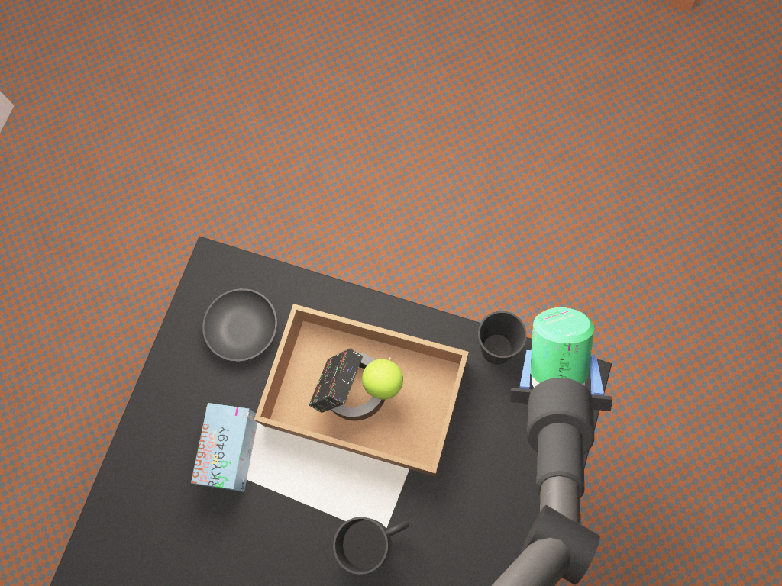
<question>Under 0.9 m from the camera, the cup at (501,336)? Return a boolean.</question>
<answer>False</answer>
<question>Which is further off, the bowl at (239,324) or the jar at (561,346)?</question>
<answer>bowl</answer>
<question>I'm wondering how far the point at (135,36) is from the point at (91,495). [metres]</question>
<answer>1.5</answer>
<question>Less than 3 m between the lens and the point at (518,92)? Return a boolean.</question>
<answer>True</answer>
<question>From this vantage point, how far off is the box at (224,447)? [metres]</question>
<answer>1.3</answer>
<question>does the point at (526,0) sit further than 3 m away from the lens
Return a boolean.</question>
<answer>False</answer>
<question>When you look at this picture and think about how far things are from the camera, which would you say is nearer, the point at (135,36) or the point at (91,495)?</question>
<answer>point at (91,495)</answer>
